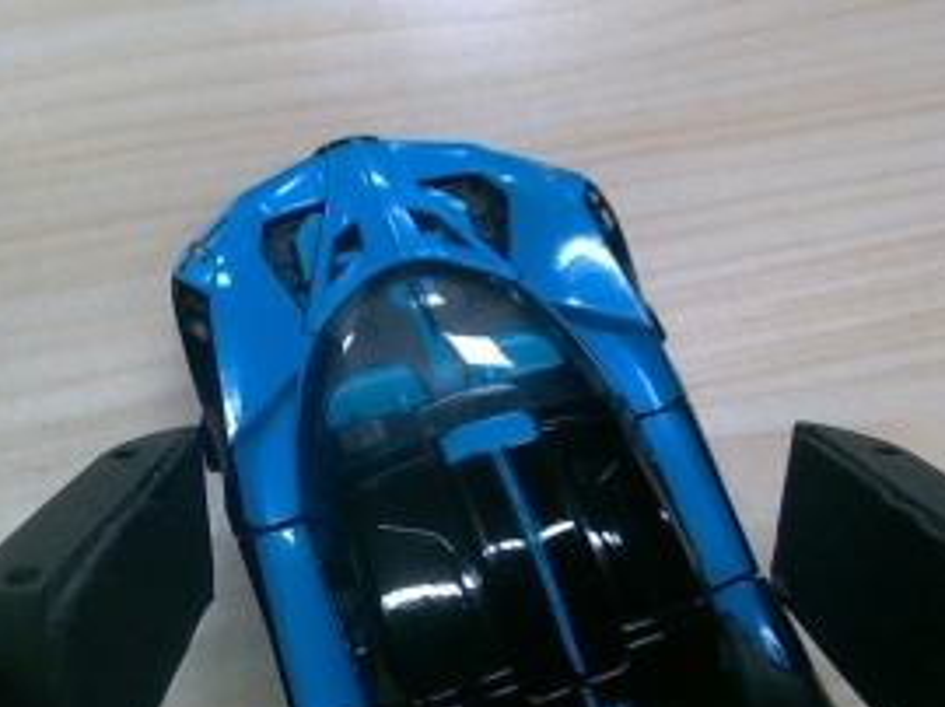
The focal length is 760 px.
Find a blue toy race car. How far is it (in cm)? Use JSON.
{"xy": [551, 684], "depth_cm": 7.3}
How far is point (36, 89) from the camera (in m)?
0.15
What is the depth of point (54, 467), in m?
0.12
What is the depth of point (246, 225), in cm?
10.9
